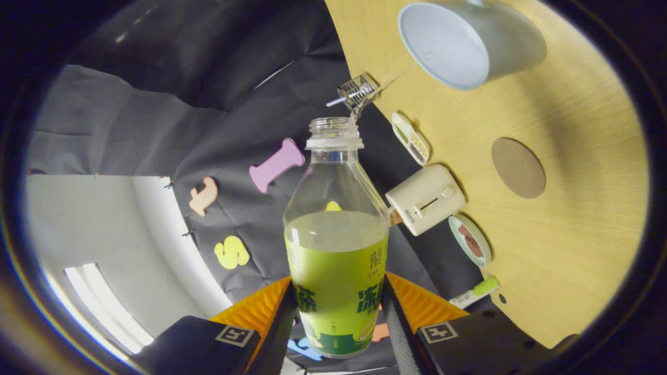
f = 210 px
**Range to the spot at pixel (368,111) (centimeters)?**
77.8cm

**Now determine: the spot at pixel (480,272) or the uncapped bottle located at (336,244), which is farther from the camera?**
the spot at pixel (480,272)

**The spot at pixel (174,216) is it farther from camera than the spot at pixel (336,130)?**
yes

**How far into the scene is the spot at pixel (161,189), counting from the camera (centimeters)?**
124.5cm

